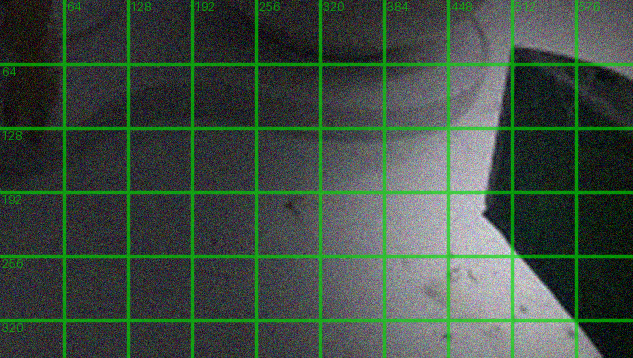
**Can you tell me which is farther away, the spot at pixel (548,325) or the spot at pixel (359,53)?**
The spot at pixel (359,53)

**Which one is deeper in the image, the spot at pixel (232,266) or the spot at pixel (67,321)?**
The spot at pixel (232,266)

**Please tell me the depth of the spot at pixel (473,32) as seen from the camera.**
About 0.359 m

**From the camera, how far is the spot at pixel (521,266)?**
About 0.262 m

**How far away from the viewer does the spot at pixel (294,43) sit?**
About 0.299 m

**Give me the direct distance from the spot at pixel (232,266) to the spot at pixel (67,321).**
About 0.053 m

